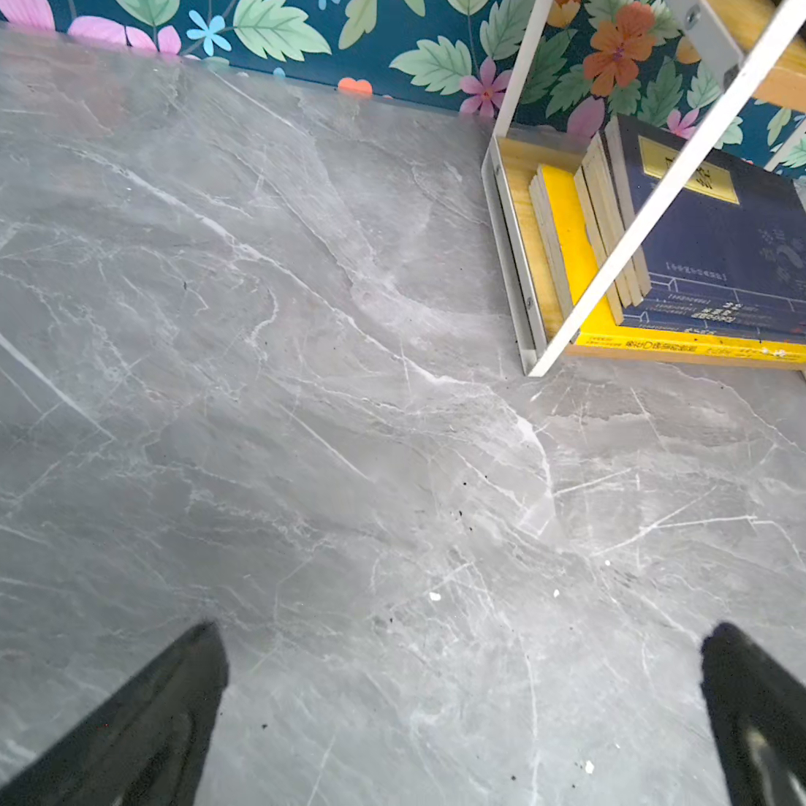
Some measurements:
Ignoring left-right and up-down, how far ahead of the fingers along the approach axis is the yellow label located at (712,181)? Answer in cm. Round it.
approx. 32 centimeters
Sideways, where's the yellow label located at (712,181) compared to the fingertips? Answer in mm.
right 180 millimeters
